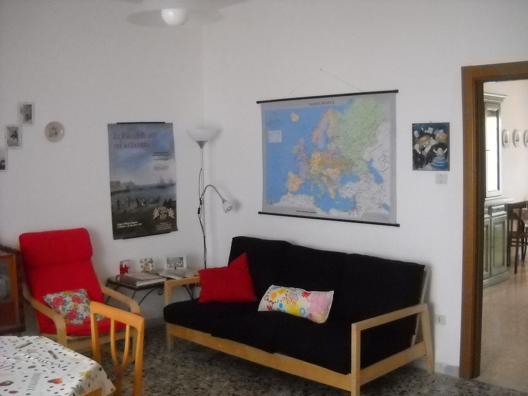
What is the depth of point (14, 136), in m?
4.765
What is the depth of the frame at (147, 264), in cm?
558.3
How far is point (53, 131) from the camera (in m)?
4.920
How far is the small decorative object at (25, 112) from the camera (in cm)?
475.7
